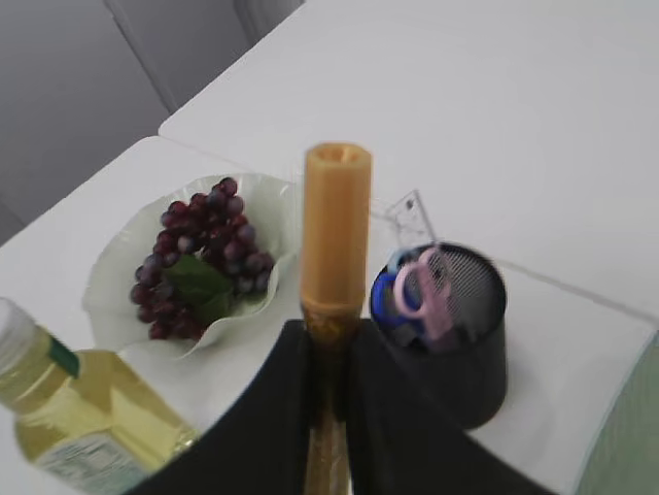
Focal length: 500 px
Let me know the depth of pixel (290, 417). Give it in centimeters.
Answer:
About 7.8 centimeters from the camera.
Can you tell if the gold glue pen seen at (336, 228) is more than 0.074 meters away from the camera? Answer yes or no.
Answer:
yes
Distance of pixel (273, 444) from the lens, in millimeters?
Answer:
Pixel (273, 444) sits about 70 millimeters away.
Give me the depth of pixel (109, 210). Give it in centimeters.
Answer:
66.2 centimeters or so.
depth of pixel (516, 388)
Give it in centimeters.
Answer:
Around 36.5 centimeters.
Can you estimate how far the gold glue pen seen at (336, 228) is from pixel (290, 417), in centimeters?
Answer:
It comes to 3.3 centimeters.
